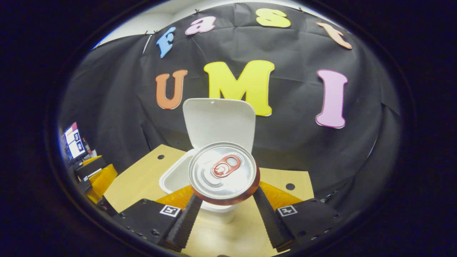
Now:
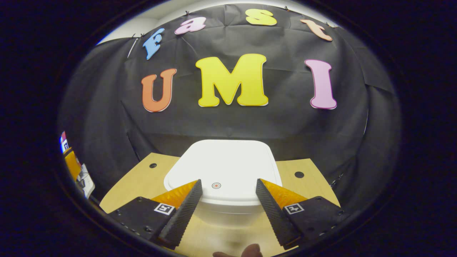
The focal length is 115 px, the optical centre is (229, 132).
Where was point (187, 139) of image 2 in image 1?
hidden
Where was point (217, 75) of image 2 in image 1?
[223, 81]
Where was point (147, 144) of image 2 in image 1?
[159, 136]
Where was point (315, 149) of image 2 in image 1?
[313, 164]
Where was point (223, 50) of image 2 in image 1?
[231, 55]
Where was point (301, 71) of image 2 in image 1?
[312, 83]
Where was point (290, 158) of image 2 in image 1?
[287, 169]
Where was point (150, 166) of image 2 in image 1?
[158, 157]
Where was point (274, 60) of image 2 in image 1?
[283, 68]
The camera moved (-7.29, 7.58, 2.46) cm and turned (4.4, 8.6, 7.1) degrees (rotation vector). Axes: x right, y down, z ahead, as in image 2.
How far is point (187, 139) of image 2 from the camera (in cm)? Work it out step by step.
In image 1: hidden, so can't triangulate
Depth by eye ≈ 60.1 cm
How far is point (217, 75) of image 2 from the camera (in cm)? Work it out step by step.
In image 1: (223, 81)
Lens distortion: too large to triangulate
Depth by eye ≈ 46.8 cm
